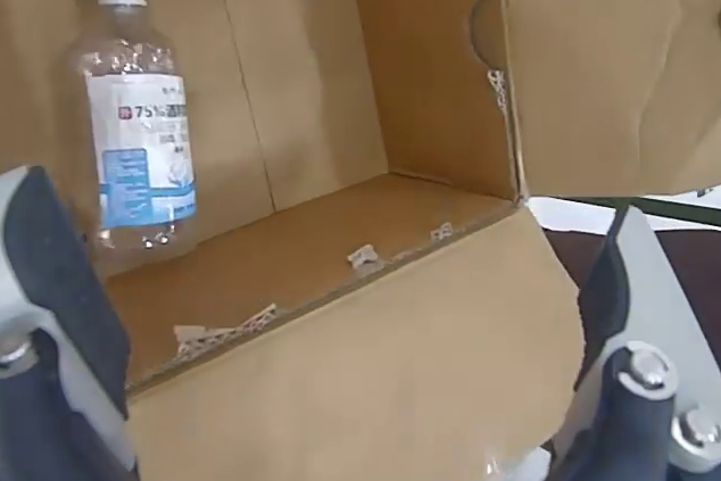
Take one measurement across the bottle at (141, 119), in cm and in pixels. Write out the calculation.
Real span ~ 5.8 cm
Endpoints: (90, 124), (186, 115)
Span in pixels = sqrt((186 - 90)**2 + (124 - 115)**2) = 96 px
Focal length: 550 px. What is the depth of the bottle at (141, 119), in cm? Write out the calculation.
Distance from the camera = focal length * real span / span in pixels = 550 * 5.8 / 96 = 33.2 cm
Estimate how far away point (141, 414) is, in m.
0.247
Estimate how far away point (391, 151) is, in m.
0.480
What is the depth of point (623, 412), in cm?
7.7
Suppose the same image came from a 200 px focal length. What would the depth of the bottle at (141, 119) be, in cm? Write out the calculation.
Distance from the camera = focal length * real span / span in pixels = 200 * 5.8 / 96 = 12.1 cm
